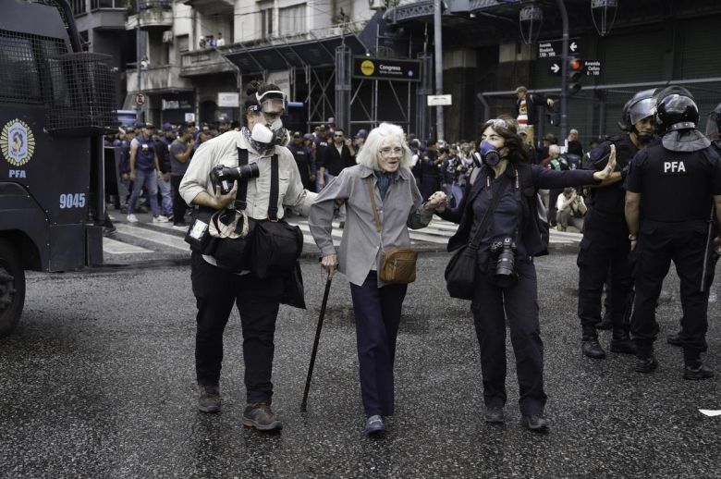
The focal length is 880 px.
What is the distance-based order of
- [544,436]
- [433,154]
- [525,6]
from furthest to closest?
[525,6] > [433,154] > [544,436]

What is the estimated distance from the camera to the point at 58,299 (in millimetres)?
8906

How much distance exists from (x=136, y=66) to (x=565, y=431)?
48147mm

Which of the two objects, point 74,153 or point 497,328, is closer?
point 497,328

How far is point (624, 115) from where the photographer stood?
6.71 meters

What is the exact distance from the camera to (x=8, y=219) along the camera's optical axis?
683cm

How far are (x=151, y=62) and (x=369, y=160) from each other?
45250mm

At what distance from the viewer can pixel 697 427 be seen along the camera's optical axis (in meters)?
4.99

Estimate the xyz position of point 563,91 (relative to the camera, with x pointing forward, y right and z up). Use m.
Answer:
(18.70, 4.33, 3.16)

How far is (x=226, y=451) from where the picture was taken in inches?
177

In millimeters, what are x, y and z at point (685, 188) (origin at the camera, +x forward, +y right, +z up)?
(5887, 2182, 344)

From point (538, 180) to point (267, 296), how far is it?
169 cm

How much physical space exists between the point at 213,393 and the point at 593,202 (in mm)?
3277

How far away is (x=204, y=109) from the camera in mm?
43844

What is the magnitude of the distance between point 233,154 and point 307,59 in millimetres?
30404

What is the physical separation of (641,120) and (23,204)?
15.8 ft

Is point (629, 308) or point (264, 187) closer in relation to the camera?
point (264, 187)

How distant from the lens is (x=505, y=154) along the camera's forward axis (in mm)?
5027

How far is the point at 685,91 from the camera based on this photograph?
6.21 m

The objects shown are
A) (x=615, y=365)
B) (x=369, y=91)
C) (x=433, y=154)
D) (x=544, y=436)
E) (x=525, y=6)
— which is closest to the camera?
(x=544, y=436)

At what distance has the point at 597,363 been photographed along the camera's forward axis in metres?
6.48

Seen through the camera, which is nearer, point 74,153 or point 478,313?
point 478,313

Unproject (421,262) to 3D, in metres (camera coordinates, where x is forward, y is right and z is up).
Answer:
(12.17, 0.85, -0.31)
